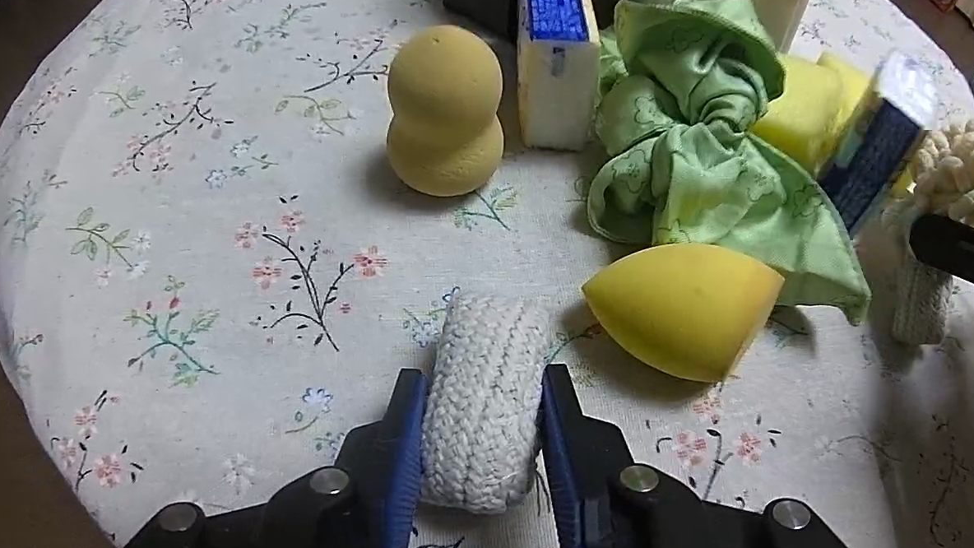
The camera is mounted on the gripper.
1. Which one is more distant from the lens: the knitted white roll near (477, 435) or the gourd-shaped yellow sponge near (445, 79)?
the gourd-shaped yellow sponge
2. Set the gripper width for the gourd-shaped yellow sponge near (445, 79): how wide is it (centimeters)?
roughly 3.1 cm
